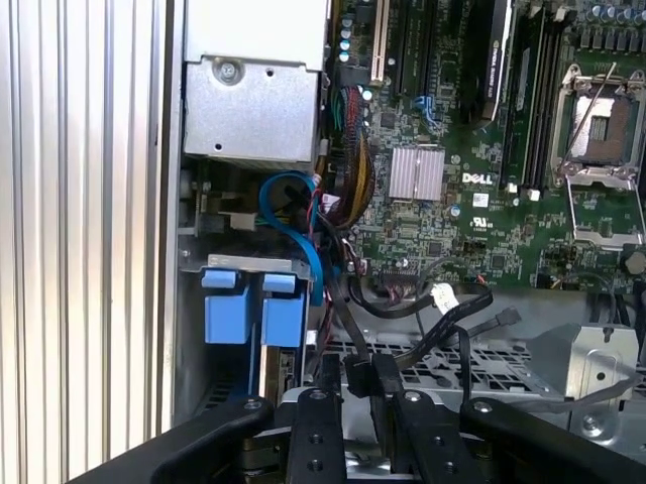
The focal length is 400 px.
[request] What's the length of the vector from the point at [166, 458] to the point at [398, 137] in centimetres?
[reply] About 30.0 centimetres apart.
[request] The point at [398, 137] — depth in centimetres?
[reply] It's 33.4 centimetres away.
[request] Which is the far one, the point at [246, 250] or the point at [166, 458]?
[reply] I think the point at [246, 250].
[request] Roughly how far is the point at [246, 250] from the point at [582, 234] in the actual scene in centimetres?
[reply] Best guess: 26.8 centimetres.
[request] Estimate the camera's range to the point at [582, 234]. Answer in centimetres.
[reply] About 31.8 centimetres.
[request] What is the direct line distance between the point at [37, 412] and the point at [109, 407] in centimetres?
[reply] Best guess: 6.8 centimetres.
